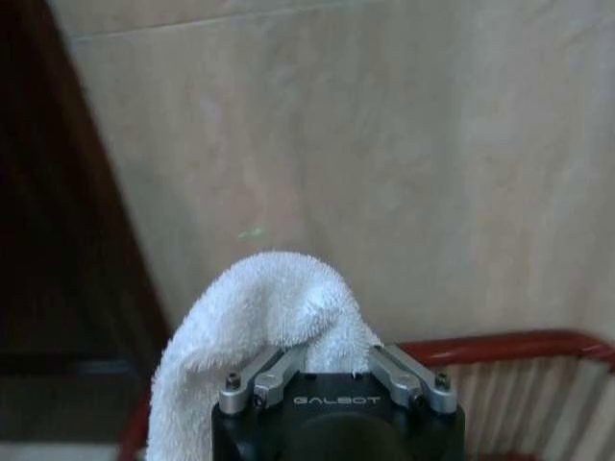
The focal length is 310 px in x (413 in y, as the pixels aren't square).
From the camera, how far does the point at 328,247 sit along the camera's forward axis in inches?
12.33

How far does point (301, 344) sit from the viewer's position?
16.7cm

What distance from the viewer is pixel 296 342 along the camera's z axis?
0.167 metres
